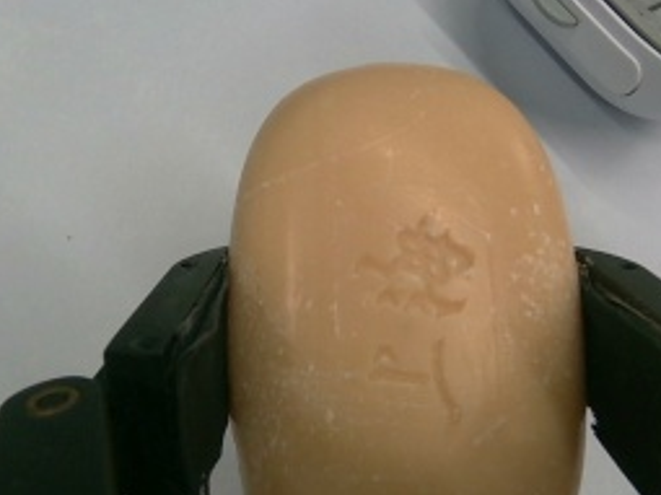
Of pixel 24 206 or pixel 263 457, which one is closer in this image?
pixel 263 457

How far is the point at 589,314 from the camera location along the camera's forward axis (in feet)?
0.264

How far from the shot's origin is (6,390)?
18.8 centimetres

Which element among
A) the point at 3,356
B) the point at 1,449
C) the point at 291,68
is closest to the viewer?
the point at 1,449

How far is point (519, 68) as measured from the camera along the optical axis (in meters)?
0.242

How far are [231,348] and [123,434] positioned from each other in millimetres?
18

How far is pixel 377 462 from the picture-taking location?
0.068 m

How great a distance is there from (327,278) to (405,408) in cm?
1.9

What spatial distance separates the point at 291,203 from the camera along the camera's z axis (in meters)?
0.075

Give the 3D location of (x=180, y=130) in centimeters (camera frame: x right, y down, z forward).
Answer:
(-5.8, -4.5, 22.2)

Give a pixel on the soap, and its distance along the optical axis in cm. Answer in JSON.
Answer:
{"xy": [408, 322], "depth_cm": 6.9}

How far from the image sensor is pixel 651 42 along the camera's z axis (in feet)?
0.596

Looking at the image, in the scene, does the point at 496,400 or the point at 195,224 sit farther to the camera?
the point at 195,224

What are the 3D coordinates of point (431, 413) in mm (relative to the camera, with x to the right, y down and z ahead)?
(12, 20, 67)

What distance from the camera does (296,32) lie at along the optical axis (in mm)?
240

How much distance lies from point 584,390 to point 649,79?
153 mm

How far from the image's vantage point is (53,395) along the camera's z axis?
0.221ft

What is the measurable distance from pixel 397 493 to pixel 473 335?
21mm
